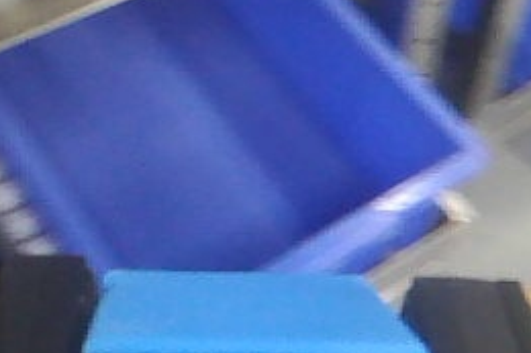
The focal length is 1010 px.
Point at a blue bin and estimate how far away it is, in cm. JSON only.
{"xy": [223, 119], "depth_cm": 102.7}
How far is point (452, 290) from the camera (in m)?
0.109
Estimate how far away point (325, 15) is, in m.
0.968
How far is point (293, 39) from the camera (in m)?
1.022
